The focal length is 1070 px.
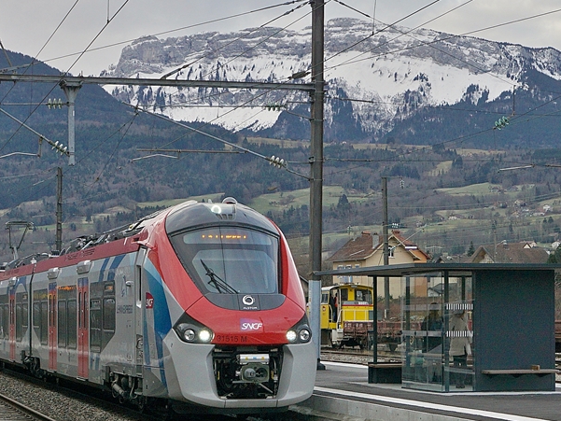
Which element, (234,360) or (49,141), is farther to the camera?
(49,141)

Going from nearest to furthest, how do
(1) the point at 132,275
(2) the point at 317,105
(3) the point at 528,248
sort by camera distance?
(1) the point at 132,275, (2) the point at 317,105, (3) the point at 528,248

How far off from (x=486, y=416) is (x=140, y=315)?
239 inches

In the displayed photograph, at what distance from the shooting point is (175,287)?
1675 cm

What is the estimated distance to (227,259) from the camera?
17198 millimetres

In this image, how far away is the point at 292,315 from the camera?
666 inches

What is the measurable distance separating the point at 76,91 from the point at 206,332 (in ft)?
27.1

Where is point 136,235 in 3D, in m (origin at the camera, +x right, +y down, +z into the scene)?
(-2.50, 0.44, 18.89)

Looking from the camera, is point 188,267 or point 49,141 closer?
point 188,267

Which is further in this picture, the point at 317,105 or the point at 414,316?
the point at 317,105

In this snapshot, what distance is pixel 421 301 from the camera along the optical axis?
66.3ft

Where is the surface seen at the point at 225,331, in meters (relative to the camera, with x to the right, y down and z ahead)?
(-0.84, 1.84, 16.31)

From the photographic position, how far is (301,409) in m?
19.4

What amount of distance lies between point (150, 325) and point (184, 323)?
1242 mm

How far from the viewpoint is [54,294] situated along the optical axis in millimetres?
25710

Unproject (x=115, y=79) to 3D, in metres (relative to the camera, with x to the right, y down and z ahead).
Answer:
(-3.49, -2.76, 23.09)

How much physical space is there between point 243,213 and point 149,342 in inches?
103

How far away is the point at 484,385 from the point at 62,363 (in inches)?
402

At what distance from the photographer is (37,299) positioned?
27917 millimetres

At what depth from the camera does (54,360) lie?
25.7 m

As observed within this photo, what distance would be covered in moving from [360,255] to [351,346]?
2792 cm

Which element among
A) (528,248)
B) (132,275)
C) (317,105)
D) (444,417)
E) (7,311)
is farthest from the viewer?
(528,248)

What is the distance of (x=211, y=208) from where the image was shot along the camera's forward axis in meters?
17.8
